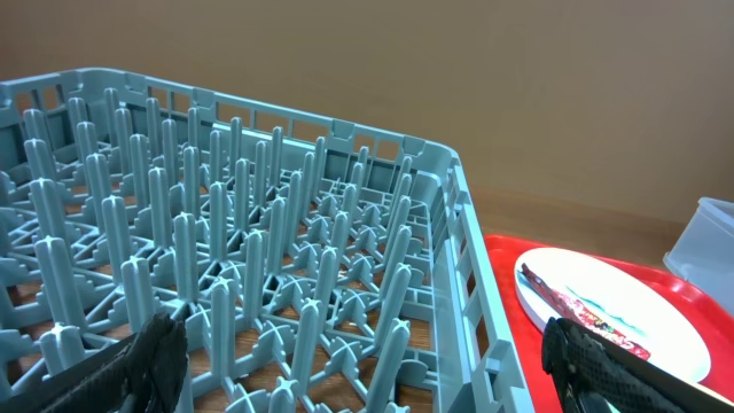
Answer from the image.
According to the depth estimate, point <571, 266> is 17.7 in from the camera.
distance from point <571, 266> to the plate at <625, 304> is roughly 2.6 in
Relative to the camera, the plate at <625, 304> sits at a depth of 16.4 in.
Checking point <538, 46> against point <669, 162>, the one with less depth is point <538, 46>.
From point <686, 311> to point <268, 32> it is 25.6 in.
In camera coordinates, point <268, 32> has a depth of 20.9 in.
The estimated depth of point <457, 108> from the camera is 23.0 in.
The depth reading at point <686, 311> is 17.4 in.
